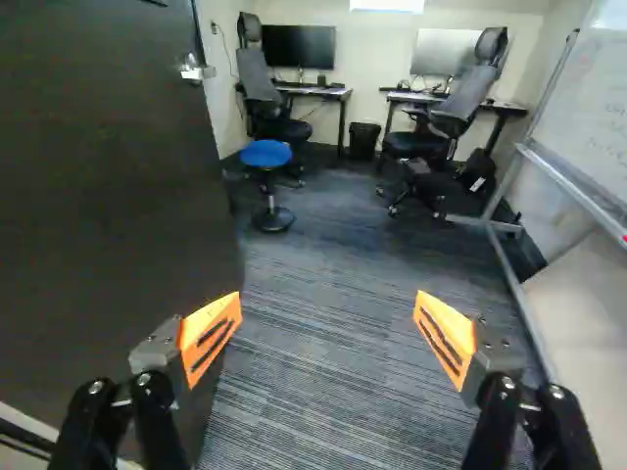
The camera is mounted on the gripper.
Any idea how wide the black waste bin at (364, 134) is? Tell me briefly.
About 31 centimetres across.
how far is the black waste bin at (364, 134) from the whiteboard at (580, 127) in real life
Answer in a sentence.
I'd say 205 centimetres.
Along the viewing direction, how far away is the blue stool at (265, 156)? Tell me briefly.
140 centimetres or so.
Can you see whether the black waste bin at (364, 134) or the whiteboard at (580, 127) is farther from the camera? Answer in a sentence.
The black waste bin, it's more distant.
